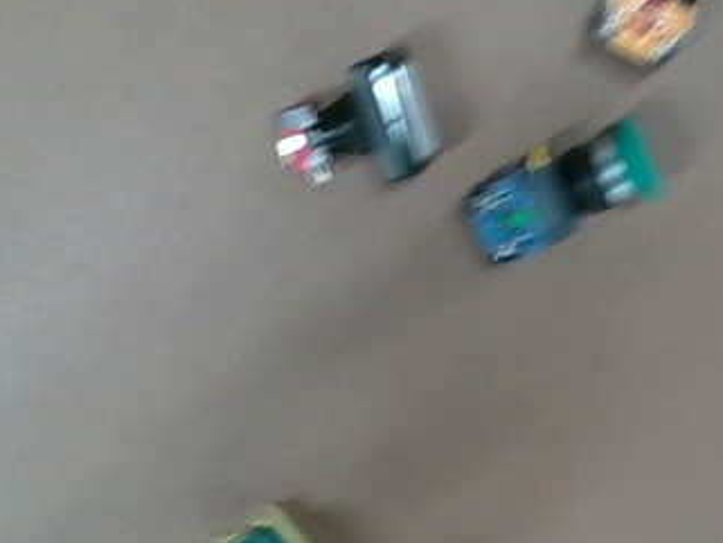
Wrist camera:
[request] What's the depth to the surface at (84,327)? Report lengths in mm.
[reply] 444
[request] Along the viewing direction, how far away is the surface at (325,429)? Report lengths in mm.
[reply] 440
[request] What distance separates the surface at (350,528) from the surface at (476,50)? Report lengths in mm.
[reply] 250
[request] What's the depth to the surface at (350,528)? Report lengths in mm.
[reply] 458
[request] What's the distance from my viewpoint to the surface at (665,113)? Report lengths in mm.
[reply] 360
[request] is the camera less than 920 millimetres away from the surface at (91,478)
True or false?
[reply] true
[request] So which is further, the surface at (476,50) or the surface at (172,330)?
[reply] surface at (172,330)
